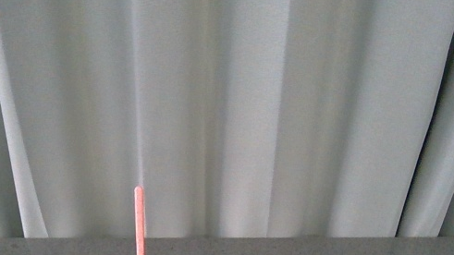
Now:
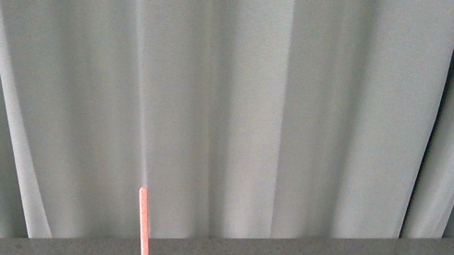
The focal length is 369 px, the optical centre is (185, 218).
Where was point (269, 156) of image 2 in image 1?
[265, 155]
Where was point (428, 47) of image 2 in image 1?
[424, 46]
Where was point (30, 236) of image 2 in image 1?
[27, 236]
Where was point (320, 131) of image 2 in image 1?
[316, 130]
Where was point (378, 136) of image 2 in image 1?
[374, 135]
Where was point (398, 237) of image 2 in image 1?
[394, 236]
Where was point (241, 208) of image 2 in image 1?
[238, 207]
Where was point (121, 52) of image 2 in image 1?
[117, 51]
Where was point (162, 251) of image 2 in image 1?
[158, 251]
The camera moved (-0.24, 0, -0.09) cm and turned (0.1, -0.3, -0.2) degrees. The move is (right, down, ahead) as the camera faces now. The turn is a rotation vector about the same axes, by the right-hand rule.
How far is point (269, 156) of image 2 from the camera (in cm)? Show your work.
In image 1: (265, 155)
Lens distortion: small
Corrected for the turn = (265, 155) rotated by (-0.1, 0.3, 0.2) degrees = (267, 156)
Parallax in x = 267 - 269 = -2 px, too small to triangulate
Depth: about 55.8 cm
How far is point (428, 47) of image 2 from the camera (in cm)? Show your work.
In image 1: (424, 46)
Lens distortion: small
Corrected for the turn = (424, 46) rotated by (-0.1, 0.3, 0.2) degrees = (427, 47)
Parallax in x = 427 - 428 = -1 px, too small to triangulate
Depth: about 48.8 cm
